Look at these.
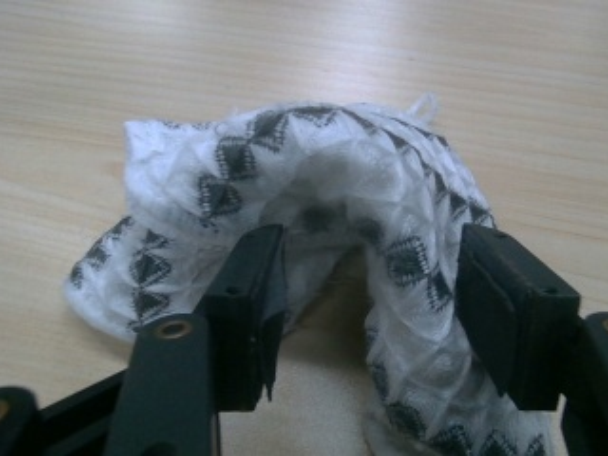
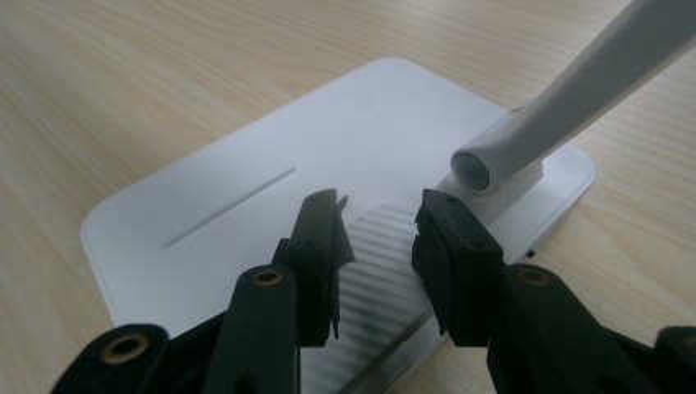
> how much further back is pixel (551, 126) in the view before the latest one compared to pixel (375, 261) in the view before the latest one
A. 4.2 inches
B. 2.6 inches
A. 4.2 inches
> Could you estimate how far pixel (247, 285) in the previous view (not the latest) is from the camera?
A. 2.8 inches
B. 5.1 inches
A. 2.8 inches
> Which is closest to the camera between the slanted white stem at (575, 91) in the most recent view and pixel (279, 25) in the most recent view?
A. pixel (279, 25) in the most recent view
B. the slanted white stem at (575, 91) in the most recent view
B. the slanted white stem at (575, 91) in the most recent view
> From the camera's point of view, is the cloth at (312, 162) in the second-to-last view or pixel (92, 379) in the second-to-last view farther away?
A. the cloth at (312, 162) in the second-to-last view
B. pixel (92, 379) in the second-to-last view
B. pixel (92, 379) in the second-to-last view
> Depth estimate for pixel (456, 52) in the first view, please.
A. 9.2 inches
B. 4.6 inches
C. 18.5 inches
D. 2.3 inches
A. 9.2 inches
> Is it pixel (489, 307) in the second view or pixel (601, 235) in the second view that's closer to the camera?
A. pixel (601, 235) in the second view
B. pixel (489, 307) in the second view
B. pixel (489, 307) in the second view
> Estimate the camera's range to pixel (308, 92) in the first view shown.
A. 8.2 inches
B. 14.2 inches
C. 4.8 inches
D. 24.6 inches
A. 8.2 inches
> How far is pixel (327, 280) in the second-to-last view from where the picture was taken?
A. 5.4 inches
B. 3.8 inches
A. 5.4 inches
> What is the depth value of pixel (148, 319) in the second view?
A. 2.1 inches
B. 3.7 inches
B. 3.7 inches
